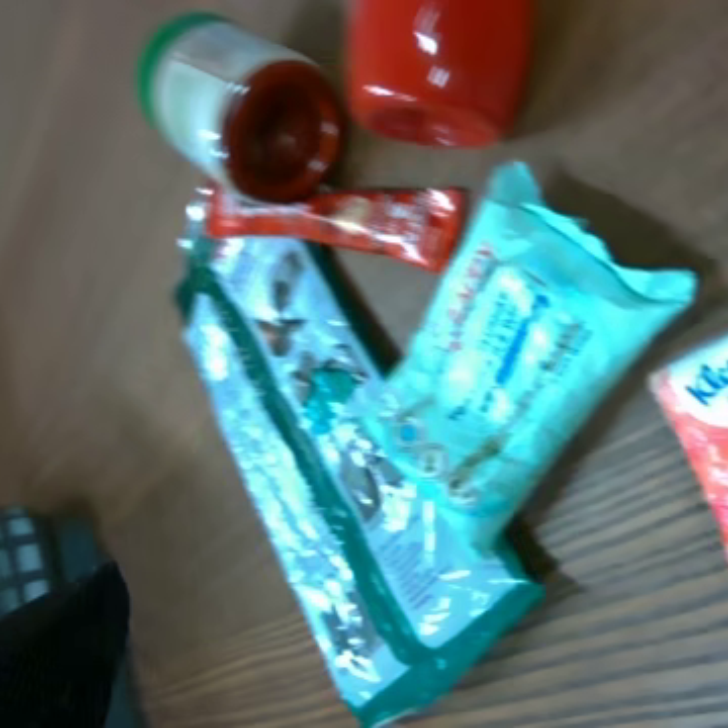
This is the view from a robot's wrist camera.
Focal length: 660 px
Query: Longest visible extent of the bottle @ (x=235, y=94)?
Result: The estimated length of the bottle @ (x=235, y=94) is 99 millimetres.
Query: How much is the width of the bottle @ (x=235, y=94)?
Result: The bottle @ (x=235, y=94) has a width of 59 millimetres.
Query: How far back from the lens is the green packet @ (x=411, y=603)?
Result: The green packet @ (x=411, y=603) lies at roughly 274 millimetres from the camera.
